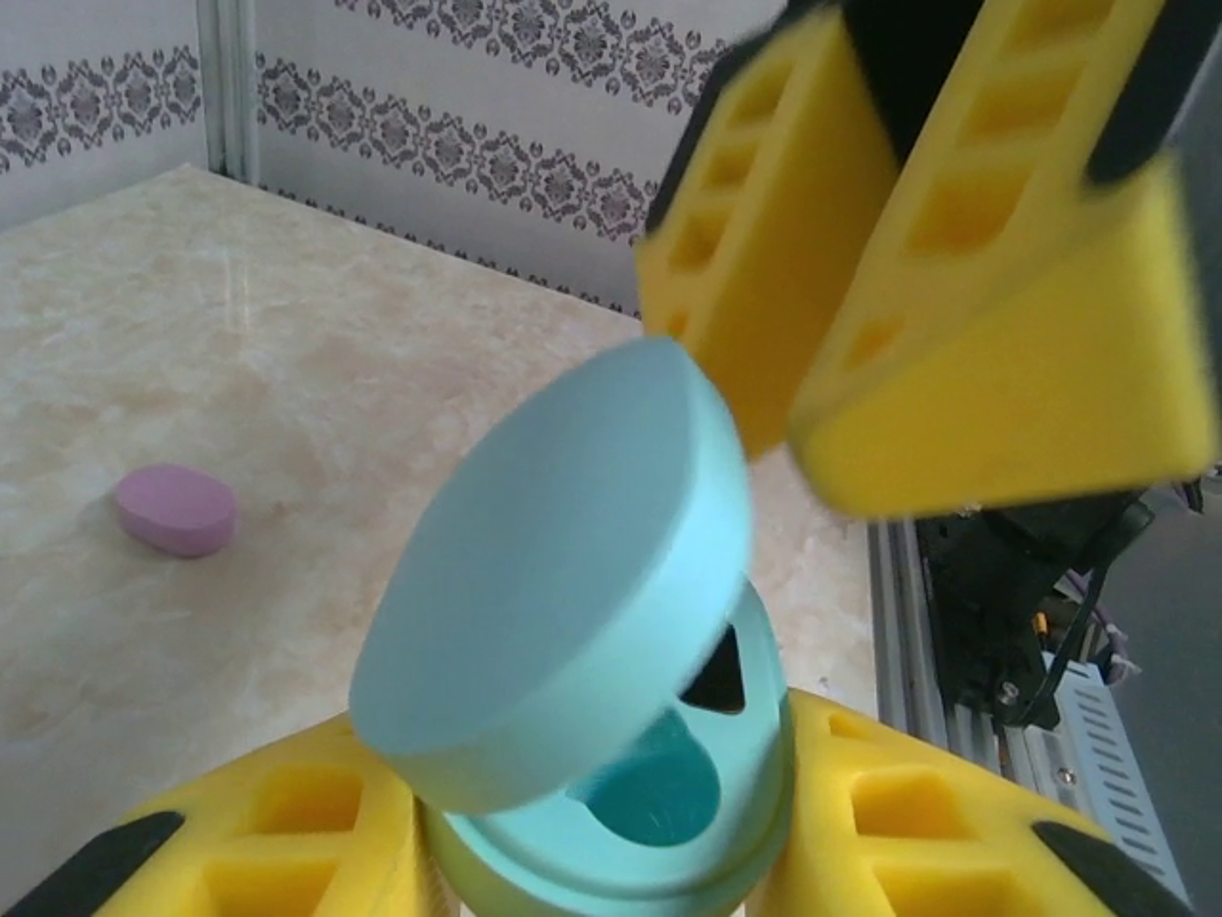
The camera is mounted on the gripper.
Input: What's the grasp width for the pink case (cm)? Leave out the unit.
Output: 6.0
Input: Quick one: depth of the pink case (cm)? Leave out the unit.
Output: 37.9
